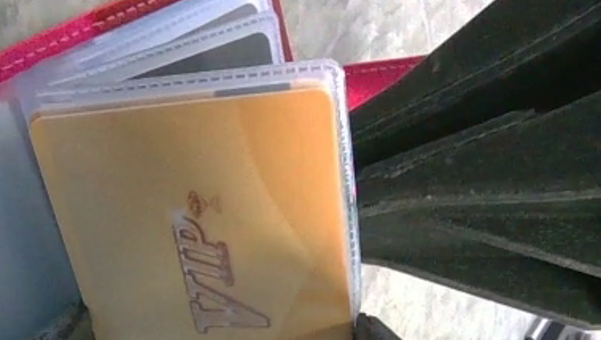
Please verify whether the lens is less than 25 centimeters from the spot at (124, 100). yep
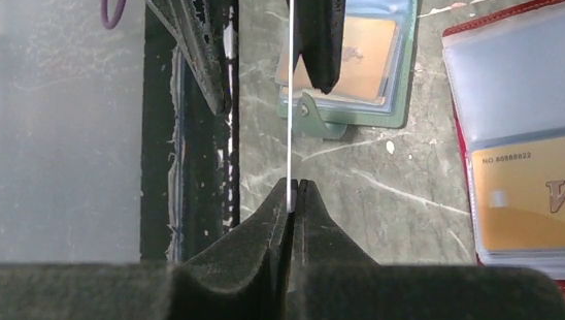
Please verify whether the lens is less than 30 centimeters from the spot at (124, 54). nope
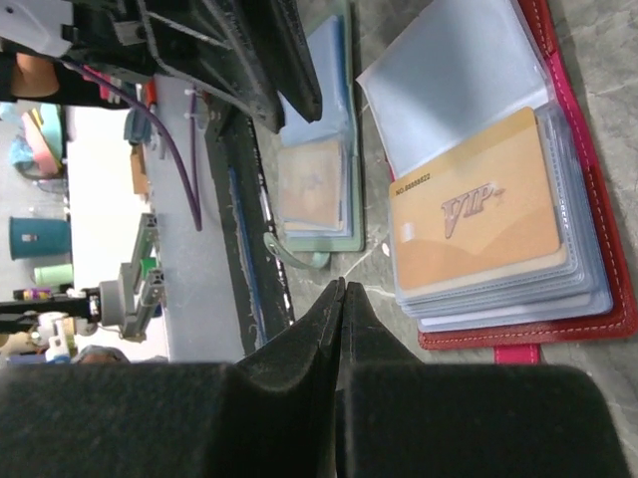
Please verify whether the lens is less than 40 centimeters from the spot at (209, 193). nope
